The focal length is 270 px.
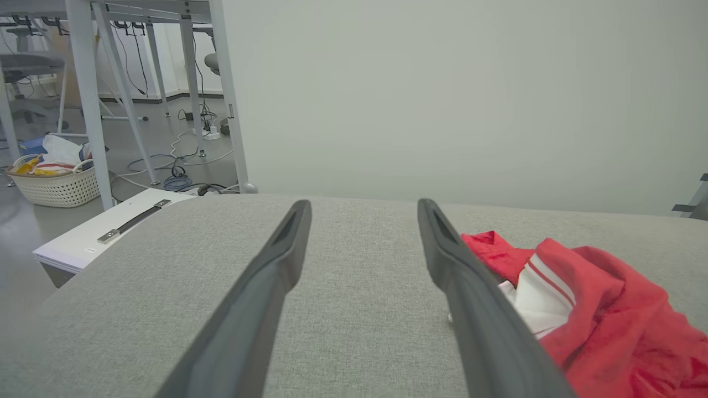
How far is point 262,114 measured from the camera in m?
0.636

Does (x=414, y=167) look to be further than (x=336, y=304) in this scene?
Yes

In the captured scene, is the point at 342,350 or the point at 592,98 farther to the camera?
the point at 592,98

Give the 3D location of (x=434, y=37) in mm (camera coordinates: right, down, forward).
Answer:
(159, -299, 522)

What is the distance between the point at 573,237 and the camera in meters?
0.375

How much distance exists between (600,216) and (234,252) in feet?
1.917

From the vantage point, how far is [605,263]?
0.226 meters

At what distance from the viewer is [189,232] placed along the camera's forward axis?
363 mm

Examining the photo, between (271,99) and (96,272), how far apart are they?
1.478 ft

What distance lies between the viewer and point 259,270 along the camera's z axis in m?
0.071

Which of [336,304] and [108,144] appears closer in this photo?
[336,304]

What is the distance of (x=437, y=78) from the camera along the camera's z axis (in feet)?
1.832

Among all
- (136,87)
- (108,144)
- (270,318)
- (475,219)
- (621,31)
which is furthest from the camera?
(136,87)

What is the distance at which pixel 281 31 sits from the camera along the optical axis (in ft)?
1.781

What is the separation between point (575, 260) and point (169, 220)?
0.488 meters

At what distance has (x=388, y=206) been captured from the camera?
0.445 m

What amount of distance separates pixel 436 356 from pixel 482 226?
0.224 metres

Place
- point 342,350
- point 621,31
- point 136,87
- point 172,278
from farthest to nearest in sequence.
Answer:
1. point 136,87
2. point 621,31
3. point 172,278
4. point 342,350

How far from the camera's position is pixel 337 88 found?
0.588 metres

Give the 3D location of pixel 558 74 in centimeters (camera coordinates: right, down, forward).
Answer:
(41.7, -23.6, 53.4)

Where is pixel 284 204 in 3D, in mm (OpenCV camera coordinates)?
(-111, 23, 436)

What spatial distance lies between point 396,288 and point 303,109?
47.2 centimetres

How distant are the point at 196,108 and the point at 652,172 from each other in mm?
1750
